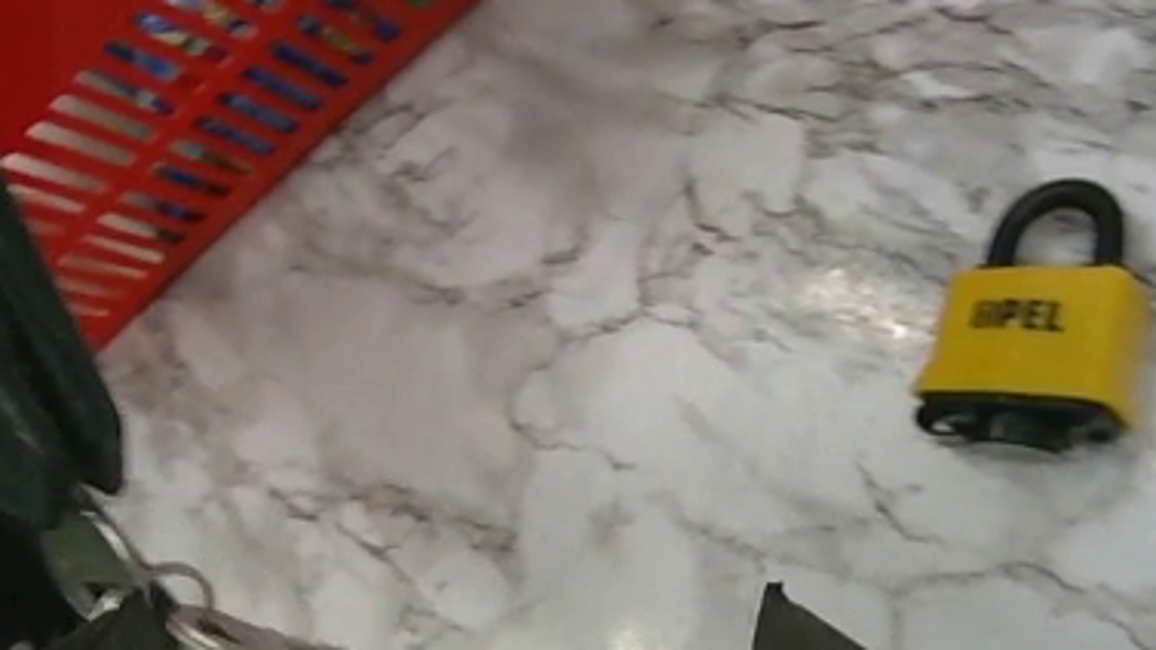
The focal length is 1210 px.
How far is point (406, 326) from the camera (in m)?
0.45
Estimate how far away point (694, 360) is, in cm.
37.1
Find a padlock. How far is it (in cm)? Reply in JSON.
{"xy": [1037, 347], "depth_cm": 28.0}
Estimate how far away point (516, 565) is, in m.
0.40
